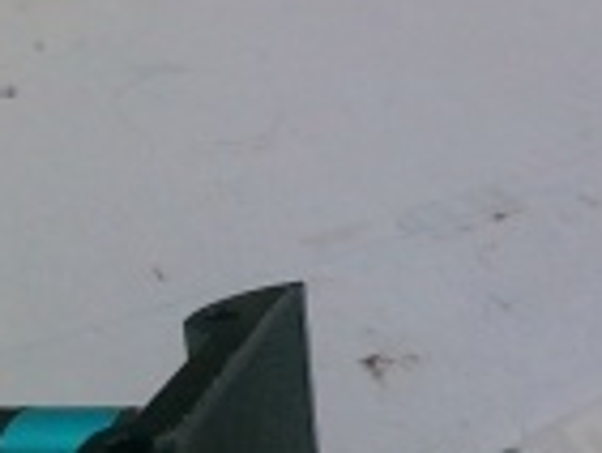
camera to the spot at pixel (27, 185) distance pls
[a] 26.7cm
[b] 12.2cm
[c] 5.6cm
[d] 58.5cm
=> a
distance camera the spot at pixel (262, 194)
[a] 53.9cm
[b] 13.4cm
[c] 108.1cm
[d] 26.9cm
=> d
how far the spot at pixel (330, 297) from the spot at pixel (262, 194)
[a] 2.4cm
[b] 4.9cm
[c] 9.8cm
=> b
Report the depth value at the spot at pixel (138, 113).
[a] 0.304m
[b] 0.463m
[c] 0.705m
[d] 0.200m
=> a
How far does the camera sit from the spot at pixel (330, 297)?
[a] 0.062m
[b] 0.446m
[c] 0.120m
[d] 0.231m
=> d
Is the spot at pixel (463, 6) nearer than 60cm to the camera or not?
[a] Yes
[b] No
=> a
